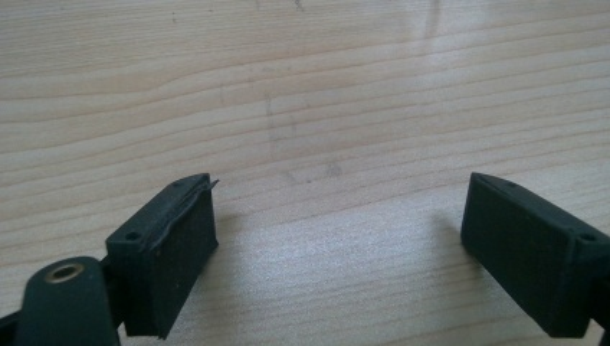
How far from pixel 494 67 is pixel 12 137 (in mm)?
212

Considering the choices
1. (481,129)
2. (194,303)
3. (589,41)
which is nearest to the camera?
(194,303)

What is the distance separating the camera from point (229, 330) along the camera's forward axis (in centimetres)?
9.6

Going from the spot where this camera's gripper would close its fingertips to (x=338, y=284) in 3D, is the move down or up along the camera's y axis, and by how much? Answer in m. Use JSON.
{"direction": "down", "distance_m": 0.029}

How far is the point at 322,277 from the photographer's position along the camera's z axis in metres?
0.103

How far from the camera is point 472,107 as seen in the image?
0.132 meters

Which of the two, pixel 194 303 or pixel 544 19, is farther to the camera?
pixel 544 19

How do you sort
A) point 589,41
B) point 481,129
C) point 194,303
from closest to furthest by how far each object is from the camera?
1. point 194,303
2. point 481,129
3. point 589,41

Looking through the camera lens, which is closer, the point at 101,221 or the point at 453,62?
the point at 101,221

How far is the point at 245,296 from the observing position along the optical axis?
0.331ft

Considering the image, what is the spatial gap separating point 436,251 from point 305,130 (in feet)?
0.219

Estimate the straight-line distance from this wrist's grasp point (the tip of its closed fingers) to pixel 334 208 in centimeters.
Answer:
0.5

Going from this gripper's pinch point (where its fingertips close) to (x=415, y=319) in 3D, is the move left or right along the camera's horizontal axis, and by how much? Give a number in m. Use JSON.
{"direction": "right", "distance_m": 0.025}

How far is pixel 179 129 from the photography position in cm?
13.0

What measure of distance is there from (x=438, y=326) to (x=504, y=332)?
2.0 cm

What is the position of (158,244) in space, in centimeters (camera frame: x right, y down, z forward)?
(-2.9, 1.4, 6.1)

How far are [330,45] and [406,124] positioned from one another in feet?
0.180

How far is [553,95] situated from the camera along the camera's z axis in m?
0.134

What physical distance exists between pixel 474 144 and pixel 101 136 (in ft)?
0.501

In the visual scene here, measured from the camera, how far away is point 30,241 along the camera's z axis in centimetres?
11.0

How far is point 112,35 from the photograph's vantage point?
156mm

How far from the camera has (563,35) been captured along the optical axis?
5.90 inches

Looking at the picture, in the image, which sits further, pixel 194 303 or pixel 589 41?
pixel 589 41

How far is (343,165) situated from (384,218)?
0.084 ft

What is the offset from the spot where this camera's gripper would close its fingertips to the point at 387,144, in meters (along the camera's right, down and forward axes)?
(0.023, -0.019, 0.012)

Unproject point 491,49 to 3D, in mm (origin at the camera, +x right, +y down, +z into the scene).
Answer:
(88, -59, 147)

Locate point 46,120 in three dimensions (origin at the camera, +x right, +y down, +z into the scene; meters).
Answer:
(-0.111, -0.023, 0.133)
